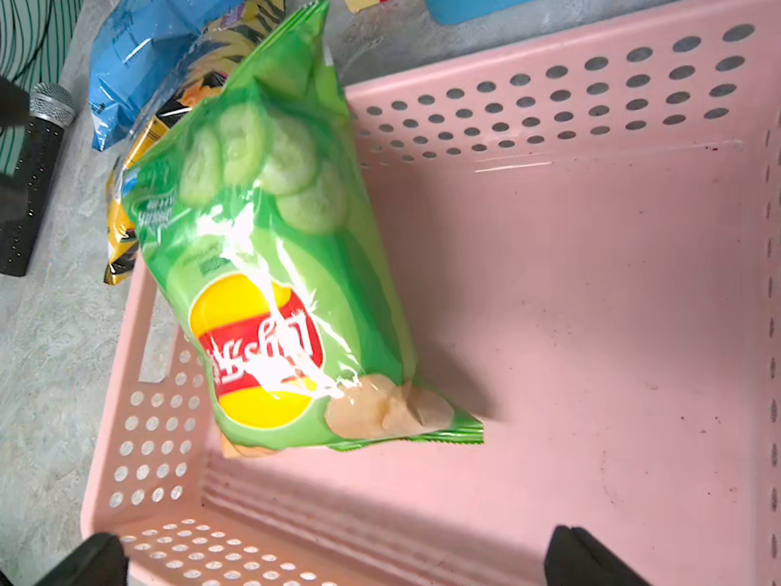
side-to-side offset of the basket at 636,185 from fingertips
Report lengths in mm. That's 149 mm right.
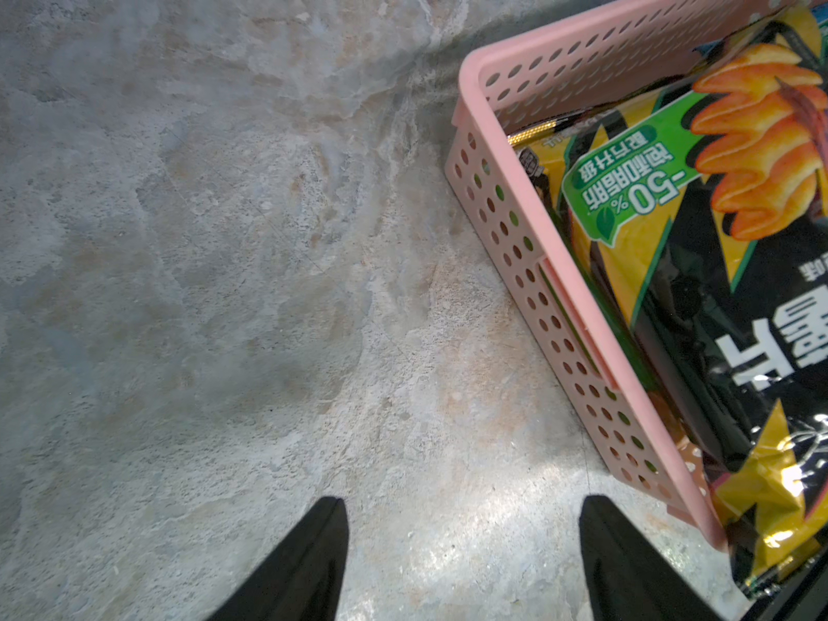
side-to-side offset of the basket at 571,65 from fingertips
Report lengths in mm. That's 66 mm right.
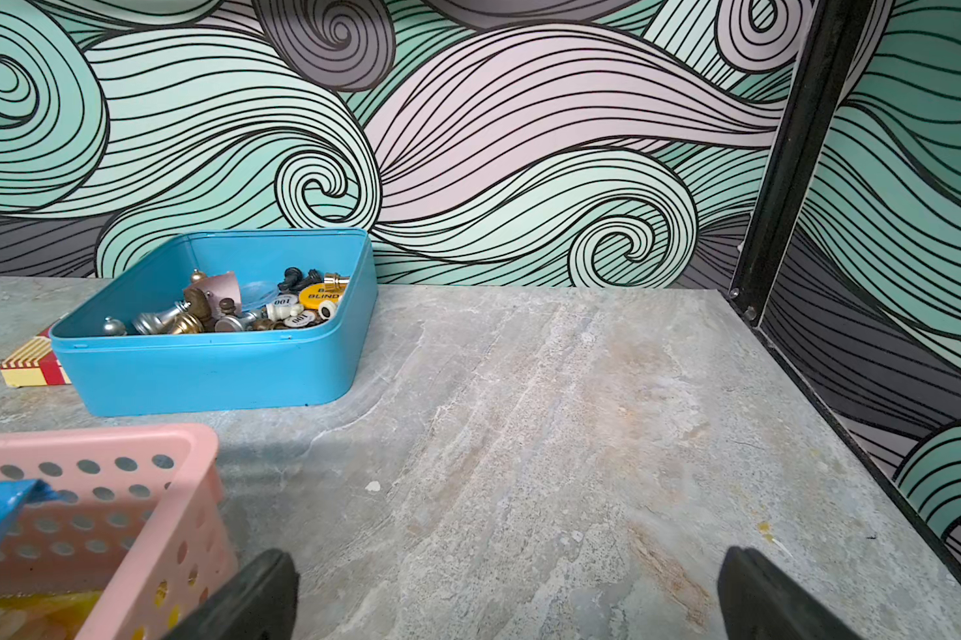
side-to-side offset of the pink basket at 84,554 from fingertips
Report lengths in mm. That's 196 mm left.
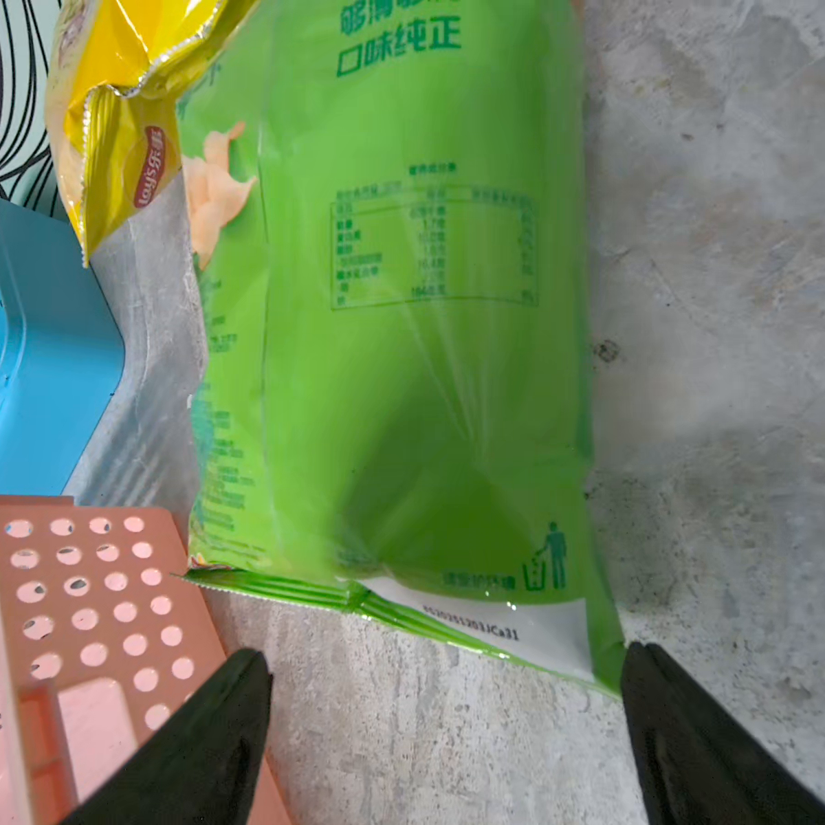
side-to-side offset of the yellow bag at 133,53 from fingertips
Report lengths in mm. That's 130 mm left.
